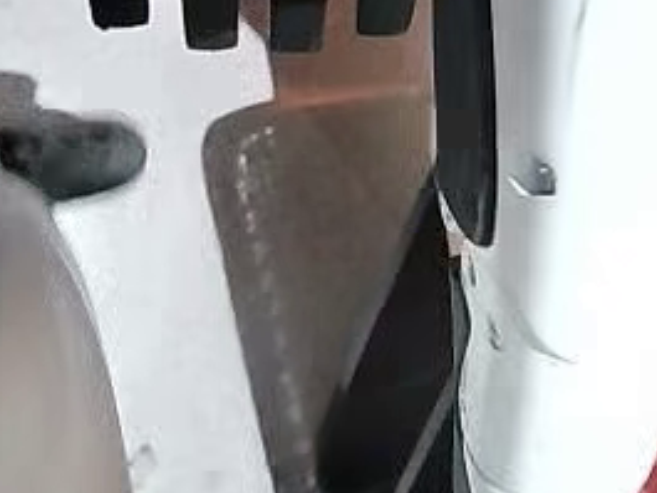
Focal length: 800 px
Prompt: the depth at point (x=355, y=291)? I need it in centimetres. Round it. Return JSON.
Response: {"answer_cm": 74}

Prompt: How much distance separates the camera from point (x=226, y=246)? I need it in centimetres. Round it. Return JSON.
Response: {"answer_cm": 68}

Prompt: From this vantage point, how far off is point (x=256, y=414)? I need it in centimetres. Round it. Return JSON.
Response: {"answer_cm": 71}

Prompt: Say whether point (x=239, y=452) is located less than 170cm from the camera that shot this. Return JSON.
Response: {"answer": true}

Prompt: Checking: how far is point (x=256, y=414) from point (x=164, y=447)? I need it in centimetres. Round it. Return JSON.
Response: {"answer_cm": 8}

